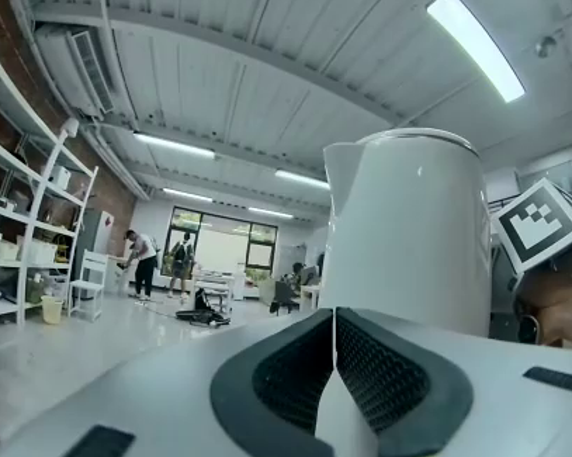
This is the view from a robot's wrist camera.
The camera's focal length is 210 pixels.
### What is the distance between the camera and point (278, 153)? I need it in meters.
3.508 meters

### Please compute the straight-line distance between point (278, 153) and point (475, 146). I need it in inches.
127.3 inches

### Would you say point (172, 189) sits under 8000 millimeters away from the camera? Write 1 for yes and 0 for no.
1

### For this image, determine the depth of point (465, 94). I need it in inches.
59.0 inches

